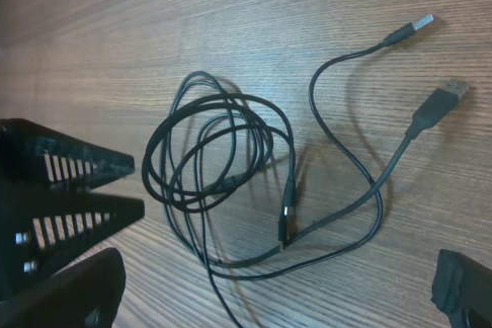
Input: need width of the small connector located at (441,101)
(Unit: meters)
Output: 0.015m
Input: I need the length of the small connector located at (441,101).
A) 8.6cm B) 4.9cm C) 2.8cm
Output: B)
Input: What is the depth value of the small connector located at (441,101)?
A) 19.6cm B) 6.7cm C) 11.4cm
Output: A)
